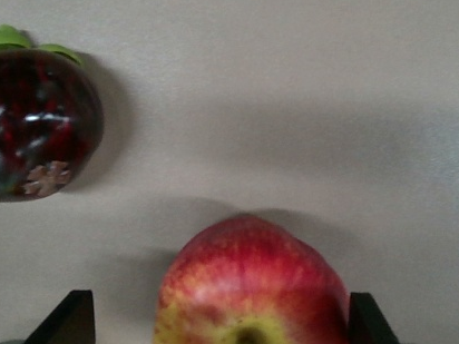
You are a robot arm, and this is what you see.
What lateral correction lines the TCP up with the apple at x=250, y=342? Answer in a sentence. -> Taken left-right from the claw, the apple at x=250, y=342 is located 0.4 inches to the right.
